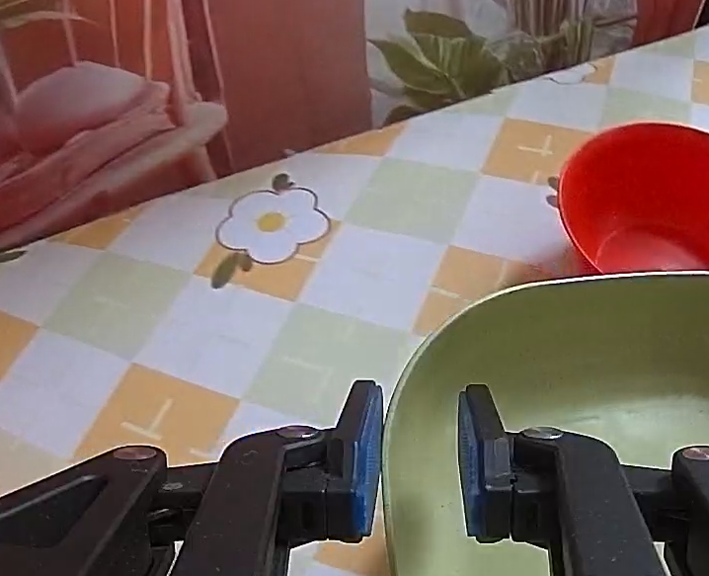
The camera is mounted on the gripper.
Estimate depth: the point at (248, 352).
33.6 centimetres

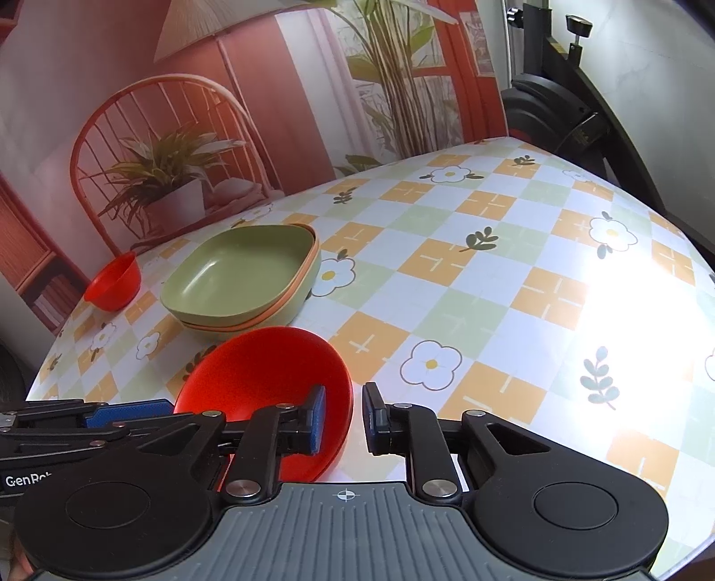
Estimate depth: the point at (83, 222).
57.6 centimetres

